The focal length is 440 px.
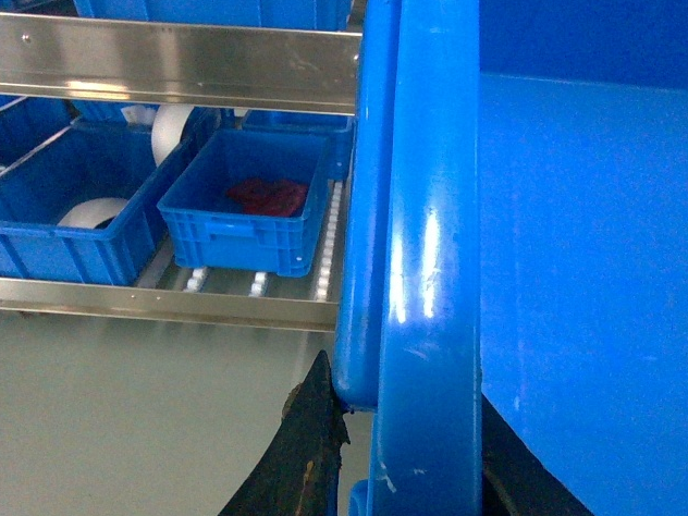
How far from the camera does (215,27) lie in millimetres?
479

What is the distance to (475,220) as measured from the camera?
0.234ft

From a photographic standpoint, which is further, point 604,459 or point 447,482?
point 604,459

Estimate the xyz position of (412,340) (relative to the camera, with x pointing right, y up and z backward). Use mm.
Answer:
(10, -13, -67)

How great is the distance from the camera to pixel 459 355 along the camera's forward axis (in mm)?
65

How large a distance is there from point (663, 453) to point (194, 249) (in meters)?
0.890

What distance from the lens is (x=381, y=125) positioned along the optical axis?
8.0 cm

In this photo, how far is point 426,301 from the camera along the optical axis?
0.068m

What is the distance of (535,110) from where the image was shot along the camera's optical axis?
0.852 feet

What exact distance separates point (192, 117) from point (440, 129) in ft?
3.947

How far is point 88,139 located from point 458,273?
132.6 cm

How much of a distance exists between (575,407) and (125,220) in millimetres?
874

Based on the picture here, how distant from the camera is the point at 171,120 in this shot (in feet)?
3.636

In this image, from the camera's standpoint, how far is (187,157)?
3.669 feet

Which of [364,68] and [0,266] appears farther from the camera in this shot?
[0,266]

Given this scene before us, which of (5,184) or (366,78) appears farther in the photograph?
(5,184)

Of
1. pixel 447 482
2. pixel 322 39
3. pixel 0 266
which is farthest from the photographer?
pixel 0 266

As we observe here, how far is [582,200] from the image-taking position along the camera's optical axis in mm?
244

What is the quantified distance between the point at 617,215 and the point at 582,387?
10.0cm

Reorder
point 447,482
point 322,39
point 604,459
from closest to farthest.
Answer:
point 447,482
point 604,459
point 322,39

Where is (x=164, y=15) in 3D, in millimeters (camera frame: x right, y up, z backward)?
(-198, 269, -490)

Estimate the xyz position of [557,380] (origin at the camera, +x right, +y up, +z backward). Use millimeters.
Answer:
(107, -61, -214)

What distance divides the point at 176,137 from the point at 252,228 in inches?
15.72
